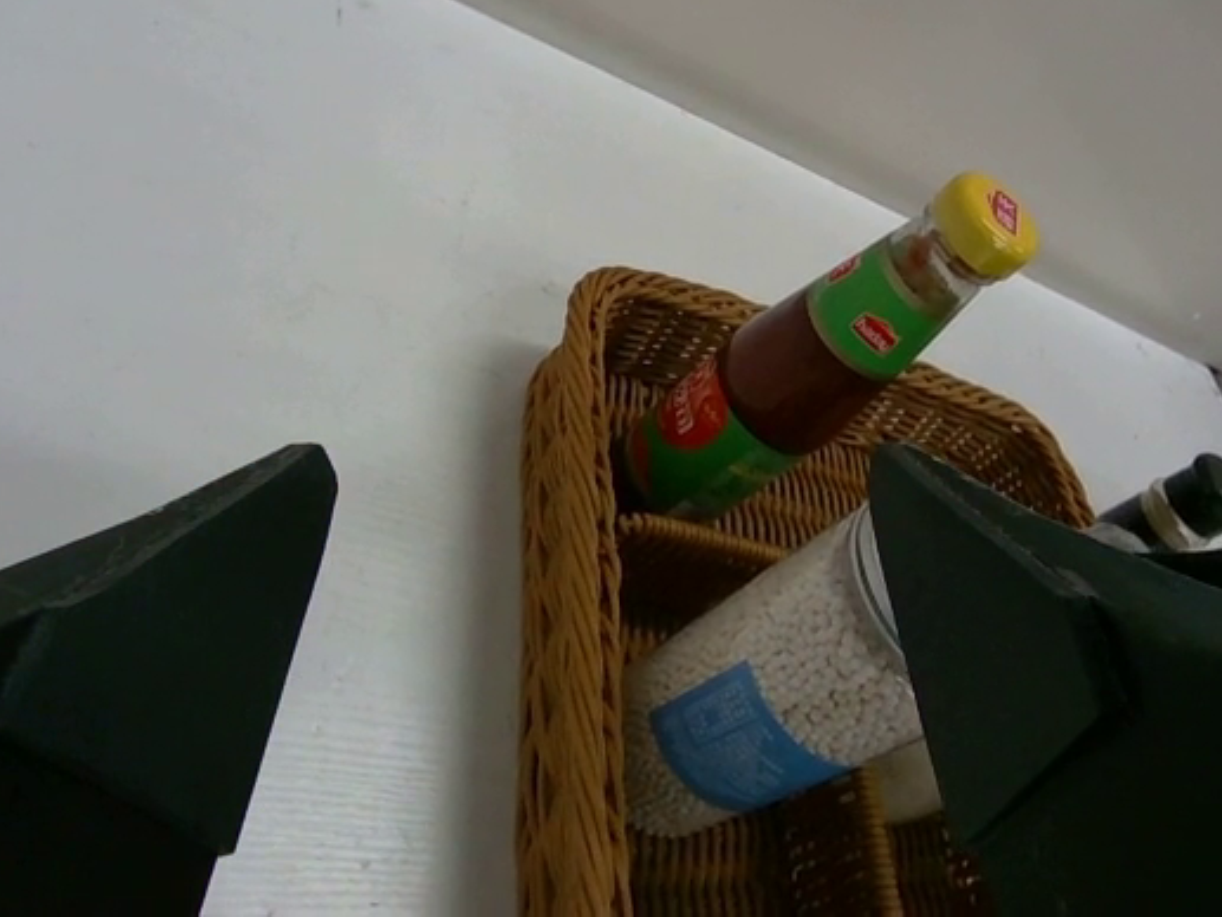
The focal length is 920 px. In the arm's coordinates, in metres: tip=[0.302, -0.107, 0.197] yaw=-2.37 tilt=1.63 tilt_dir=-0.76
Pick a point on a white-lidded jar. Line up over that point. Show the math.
White-lidded jar: at (781, 691)
Where the gripper would land: (286, 795)
Offset right in the image ≈ 0.098 m
Offset up in the image ≈ 0.013 m
Image right, in the arm's axes = (cos(yaw), sin(yaw)) = (cos(-2.37), sin(-2.37)) = (-0.717, -0.697)
Image up, in the arm's axes = (-sin(yaw), cos(yaw)) = (0.697, -0.717)
Move = offset right × image right + offset up × image up = 0.098 × (-0.717, -0.697) + 0.013 × (0.697, -0.717) = (-0.061, -0.078) m
New position = tip + move = (0.302, -0.107) + (-0.061, -0.078) = (0.241, -0.185) m
Distance to move = √((-0.061)² + (-0.078)²) = 0.099 m
Lined up before the move (within 0.02 m)? 0.099 ≥ 0.02, so no
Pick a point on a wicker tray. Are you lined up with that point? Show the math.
Wicker tray: at (613, 580)
Where the gripper would land: (286, 795)
Offset right in the image ≈ 0.073 m
Offset up in the image ≈ 0.062 m
Image right, in the arm's axes = (cos(yaw), sin(yaw)) = (cos(-2.37), sin(-2.37)) = (-0.717, -0.697)
Image up, in the arm's axes = (-sin(yaw), cos(yaw)) = (0.697, -0.717)
Move = offset right × image right + offset up × image up = 0.073 × (-0.717, -0.697) + 0.062 × (0.697, -0.717) = (-0.009, -0.095) m
New position = tip + move = (0.302, -0.107) + (-0.009, -0.095) = (0.293, -0.202) m
Distance to move = √((-0.009)² + (-0.095)²) = 0.095 m
Lined up (within 0.02 m)? 0.095 ≥ 0.02, so no
